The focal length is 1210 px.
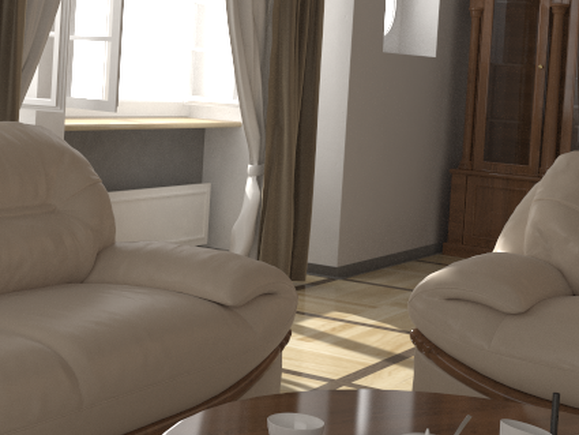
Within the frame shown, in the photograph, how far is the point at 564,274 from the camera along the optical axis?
4025mm

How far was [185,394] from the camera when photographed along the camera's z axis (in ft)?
10.2

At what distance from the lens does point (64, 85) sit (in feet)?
16.2

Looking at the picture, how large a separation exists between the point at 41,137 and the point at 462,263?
1.34 m

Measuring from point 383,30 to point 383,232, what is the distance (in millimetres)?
1180

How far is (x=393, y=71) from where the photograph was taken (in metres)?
7.03

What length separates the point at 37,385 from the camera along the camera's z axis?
8.53 ft

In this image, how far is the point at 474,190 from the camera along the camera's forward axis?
25.3 ft

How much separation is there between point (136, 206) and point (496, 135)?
8.35 feet

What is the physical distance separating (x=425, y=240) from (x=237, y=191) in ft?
4.74

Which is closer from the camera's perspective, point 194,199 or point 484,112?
point 194,199

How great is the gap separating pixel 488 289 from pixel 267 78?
9.27ft

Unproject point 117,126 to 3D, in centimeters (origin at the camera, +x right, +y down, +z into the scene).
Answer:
(-84, -44, 583)

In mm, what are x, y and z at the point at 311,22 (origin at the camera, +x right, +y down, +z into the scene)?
(116, -1022, 6312)

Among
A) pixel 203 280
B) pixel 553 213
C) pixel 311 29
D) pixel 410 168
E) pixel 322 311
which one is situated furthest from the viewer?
pixel 410 168

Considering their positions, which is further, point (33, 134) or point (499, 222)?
point (499, 222)

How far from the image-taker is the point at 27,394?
8.42 ft

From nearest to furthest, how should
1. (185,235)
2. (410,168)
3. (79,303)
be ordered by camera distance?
(79,303)
(185,235)
(410,168)

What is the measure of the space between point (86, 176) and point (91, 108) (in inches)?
70.4

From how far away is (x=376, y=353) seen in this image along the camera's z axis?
495 centimetres

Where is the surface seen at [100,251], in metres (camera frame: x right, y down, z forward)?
(-0.57, 0.10, 3.65)

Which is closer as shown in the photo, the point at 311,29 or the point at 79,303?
the point at 79,303

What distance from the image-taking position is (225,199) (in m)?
6.97
